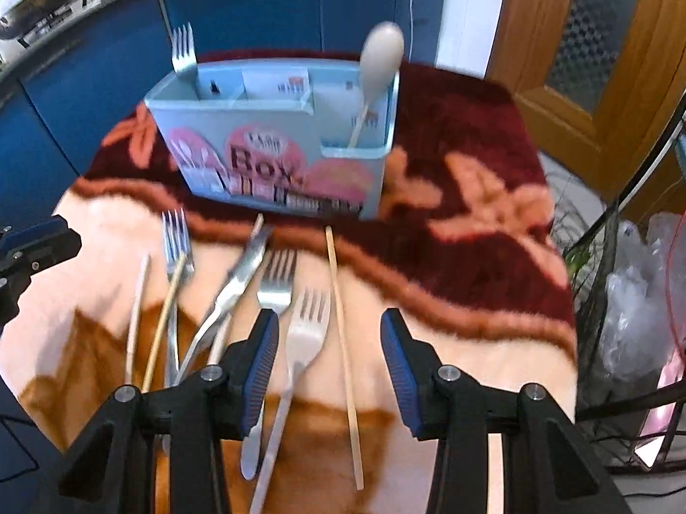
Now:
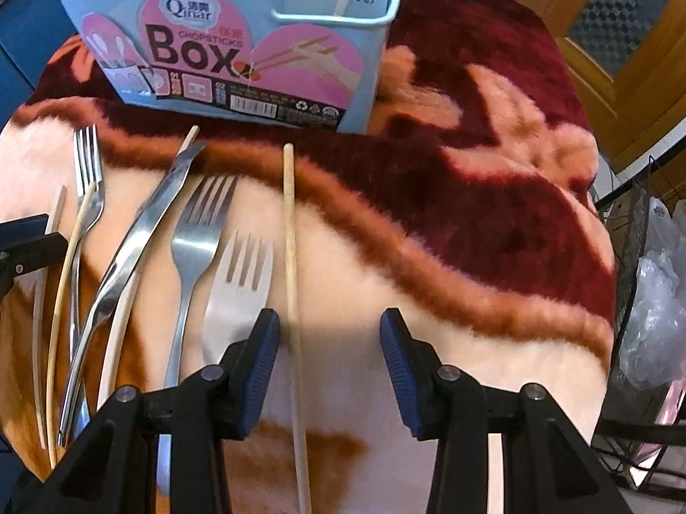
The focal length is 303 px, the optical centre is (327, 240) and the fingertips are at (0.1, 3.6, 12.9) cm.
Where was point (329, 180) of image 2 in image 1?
[356, 250]
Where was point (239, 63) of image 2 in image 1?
[296, 177]
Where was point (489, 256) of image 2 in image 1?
[464, 288]
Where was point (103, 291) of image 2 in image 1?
[202, 330]
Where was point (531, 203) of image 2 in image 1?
[492, 251]
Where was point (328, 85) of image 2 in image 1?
[352, 190]
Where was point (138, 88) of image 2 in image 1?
[211, 184]
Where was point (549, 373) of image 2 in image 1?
[519, 362]
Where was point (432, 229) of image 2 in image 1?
[424, 275]
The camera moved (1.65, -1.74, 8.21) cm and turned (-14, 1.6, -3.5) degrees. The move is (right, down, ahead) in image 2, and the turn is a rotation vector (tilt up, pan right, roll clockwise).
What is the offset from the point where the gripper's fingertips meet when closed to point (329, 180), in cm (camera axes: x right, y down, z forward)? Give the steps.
In image 1: (356, 250)
Lens distortion: small
With the camera's turn undone = (356, 250) rotated by (14, -1.6, 3.5) degrees = (350, 177)
Parallax in x = 350 - 329 = 21 px
Pixels from centre = 350 - 327 = 23 px
Depth = (focal length * move right - pixels from centre * move ahead) / parallax = (303 * 1.65 - 23 * 8.21) / 21 = (499.95 - 188.83) / 21 = 311.12 / 21 = 14.8 cm
Right of the camera = (x - centre x) * depth / focal length = (329 - 327) * 14.8 / 303 = 0.1 cm
Down from the camera = (y - centre y) * depth / focal length = (180 - 240) * 14.8 / 303 = -2.9 cm
From the fingertips = (right, down, depth) - fingertips = (0.1, -2.9, 14.8) - (0.1, 3.6, 12.9) = (0.0, -6.5, 1.9) cm
Would the fingertips close on that exact spot? no
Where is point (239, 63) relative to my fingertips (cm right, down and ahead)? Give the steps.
In image 1: (296, 177)
Lens distortion: too large to triangulate
Depth by eye ≈ 11.9 cm
Right of the camera ≈ -4.1 cm
Down from the camera ≈ -8.2 cm
From the fingertips = (right, down, depth) - fingertips = (-4.1, -8.2, 11.9) - (0.1, 3.6, 12.9) = (-4.2, -11.8, -1.0) cm
Would the fingertips close on that exact spot? no
